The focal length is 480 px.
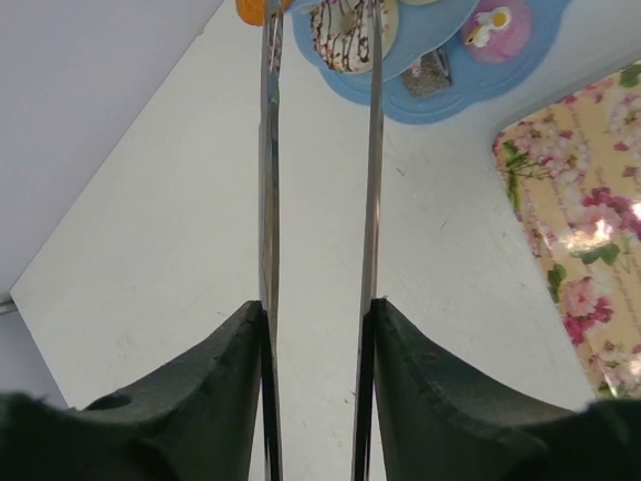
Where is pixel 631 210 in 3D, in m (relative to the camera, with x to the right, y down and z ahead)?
(0.251, -0.024, 0.382)

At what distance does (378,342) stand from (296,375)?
49.6 cm

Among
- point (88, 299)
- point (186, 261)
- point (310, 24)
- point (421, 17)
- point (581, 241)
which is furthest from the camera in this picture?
point (88, 299)

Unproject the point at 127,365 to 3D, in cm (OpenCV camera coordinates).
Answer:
(-31.8, 20.6, 78.0)

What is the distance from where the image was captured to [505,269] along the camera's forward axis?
0.444 meters

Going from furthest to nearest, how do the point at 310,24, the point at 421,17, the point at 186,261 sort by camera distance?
the point at 186,261, the point at 310,24, the point at 421,17

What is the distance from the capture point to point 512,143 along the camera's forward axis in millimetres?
420

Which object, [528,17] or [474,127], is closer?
[528,17]

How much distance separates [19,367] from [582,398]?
98.4cm

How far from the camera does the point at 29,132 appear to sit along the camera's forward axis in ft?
1.874

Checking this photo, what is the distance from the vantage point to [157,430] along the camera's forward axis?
50 mm

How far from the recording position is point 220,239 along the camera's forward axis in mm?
621

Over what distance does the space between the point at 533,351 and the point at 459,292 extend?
8.6 centimetres

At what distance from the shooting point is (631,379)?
1.324 ft

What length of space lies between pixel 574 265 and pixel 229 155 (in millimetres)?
397

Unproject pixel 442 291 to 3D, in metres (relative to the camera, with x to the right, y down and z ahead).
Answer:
(0.123, 0.051, 0.480)

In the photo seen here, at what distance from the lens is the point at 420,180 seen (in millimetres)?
472

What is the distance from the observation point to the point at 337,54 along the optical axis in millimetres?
353

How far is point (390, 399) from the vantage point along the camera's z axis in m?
0.104

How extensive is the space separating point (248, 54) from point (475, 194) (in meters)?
0.302

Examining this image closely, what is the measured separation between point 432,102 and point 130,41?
1.121ft

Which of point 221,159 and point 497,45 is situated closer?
point 497,45

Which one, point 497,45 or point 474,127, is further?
point 474,127
